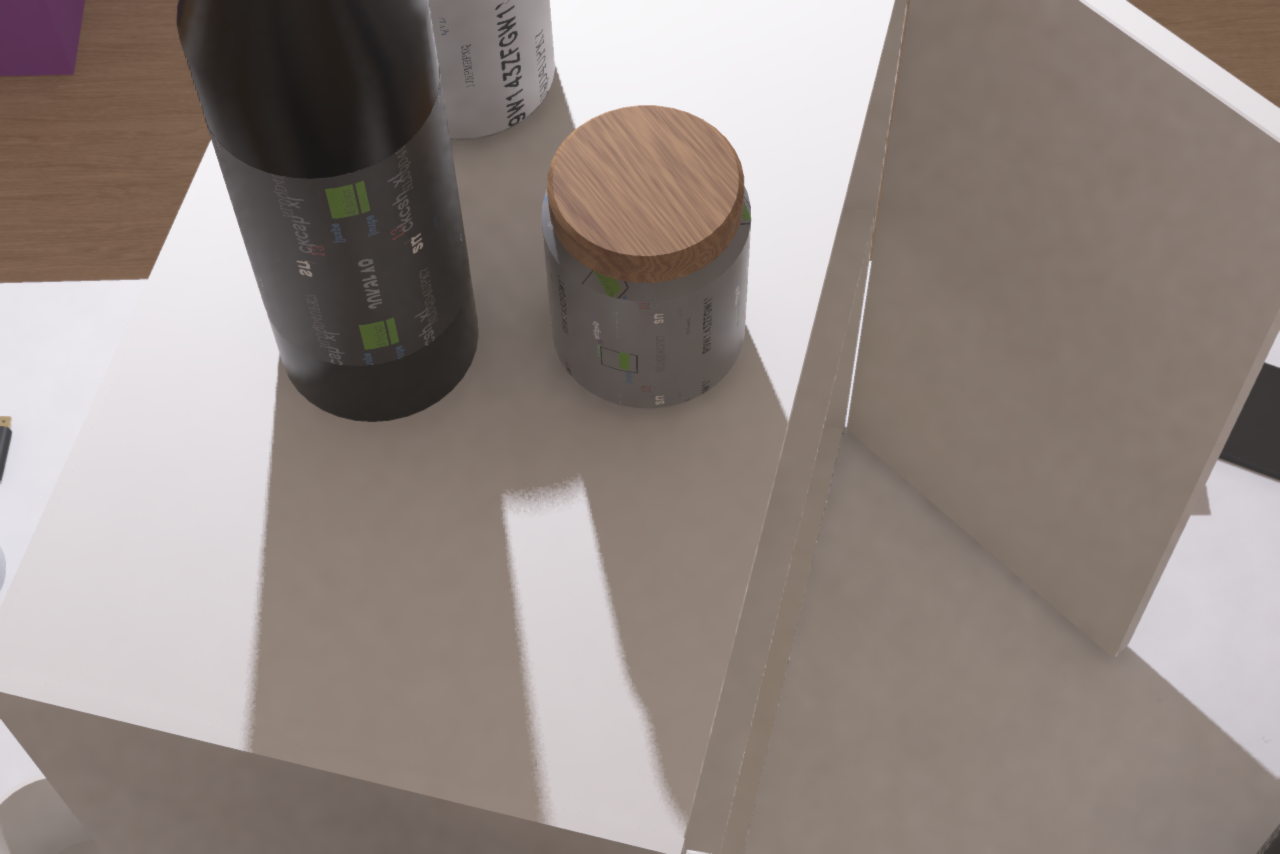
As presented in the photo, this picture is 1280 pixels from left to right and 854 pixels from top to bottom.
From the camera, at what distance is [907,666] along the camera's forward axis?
121.6cm

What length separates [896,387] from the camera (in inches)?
47.46

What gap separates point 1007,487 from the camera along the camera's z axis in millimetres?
1178

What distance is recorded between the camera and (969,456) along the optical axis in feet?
3.905

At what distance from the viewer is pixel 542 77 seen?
81.3 cm

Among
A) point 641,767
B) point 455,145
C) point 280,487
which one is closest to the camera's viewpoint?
point 641,767

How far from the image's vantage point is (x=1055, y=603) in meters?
1.226

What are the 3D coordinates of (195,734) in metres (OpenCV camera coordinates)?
(-0.152, 0.105, 0.693)

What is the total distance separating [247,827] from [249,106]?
11.98 inches

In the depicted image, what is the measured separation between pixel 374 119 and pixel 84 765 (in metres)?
0.291

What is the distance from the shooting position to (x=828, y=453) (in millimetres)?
1282

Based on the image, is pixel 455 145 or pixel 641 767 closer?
pixel 641 767

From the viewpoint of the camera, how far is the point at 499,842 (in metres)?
0.706

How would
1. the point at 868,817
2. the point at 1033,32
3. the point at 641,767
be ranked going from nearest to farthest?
1. the point at 641,767
2. the point at 1033,32
3. the point at 868,817

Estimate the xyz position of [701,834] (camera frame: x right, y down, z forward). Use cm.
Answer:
(2.8, 18.5, 91.6)

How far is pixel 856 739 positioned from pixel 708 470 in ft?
1.615

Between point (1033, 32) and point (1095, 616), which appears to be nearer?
point (1033, 32)

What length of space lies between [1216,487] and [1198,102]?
488 millimetres

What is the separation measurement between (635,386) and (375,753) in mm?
161

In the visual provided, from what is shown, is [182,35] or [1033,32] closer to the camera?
[182,35]

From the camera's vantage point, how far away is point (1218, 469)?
128.0cm

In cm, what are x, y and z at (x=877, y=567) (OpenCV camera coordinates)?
(14.7, 8.7, 124.9)

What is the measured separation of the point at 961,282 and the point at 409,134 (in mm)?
505
